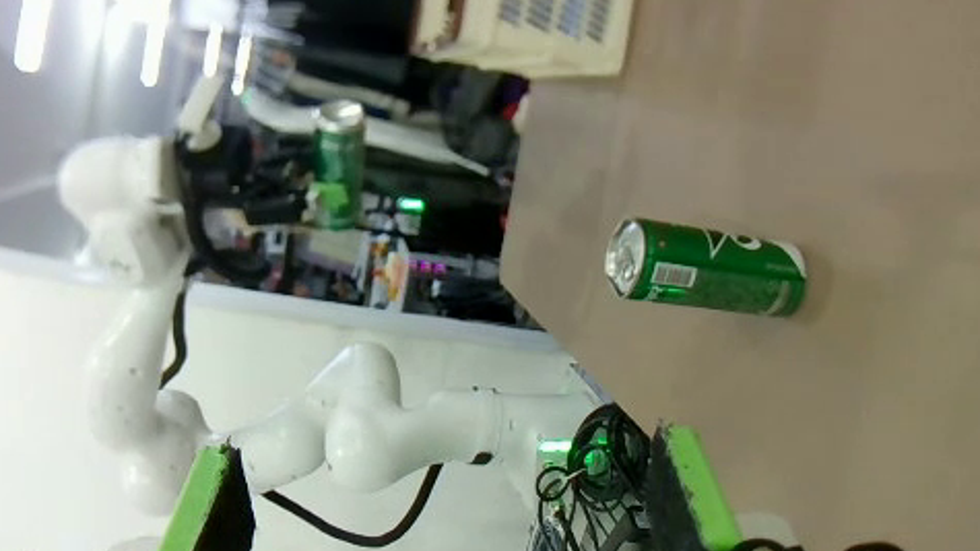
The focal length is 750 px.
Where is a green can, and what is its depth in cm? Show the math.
Pixel: (657, 263)
Edge pixels: (700, 307), (712, 229)
Size in the image = sqrt((712 - 700)^2 + (307 - 229)^2) = 79 px
Actual size ≈ 4.9 cm
Distance = focal length * actual size / size in the image = 750 * 4.9 / 79 = 46.5 cm
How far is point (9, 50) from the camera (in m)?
2.741
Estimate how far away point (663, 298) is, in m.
0.442
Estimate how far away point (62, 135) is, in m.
3.304
